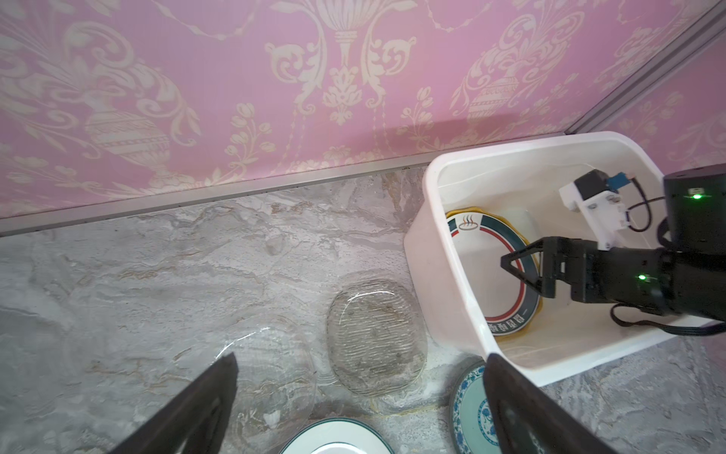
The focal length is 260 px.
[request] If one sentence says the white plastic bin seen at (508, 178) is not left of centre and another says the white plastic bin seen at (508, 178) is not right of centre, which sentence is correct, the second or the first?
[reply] the first
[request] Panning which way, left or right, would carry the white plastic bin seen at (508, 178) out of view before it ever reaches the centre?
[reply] left
